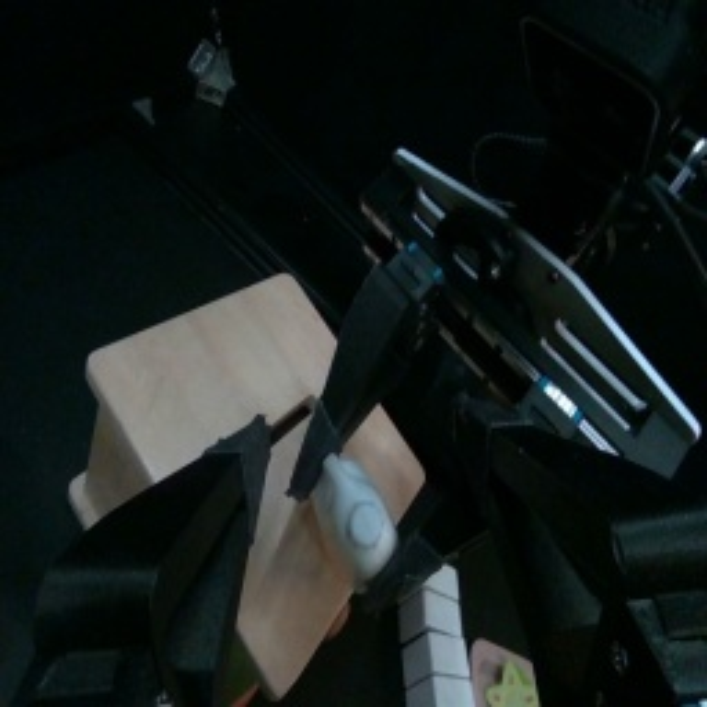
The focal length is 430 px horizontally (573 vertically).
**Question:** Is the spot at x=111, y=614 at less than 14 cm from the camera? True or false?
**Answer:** true

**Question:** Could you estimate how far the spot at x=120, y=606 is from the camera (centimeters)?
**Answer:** 6.9 cm

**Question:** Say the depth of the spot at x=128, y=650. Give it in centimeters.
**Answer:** 6.9 cm

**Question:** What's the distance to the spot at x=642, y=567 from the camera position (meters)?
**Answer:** 0.071 m

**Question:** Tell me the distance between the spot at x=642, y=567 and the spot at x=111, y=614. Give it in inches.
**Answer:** 3.4 in

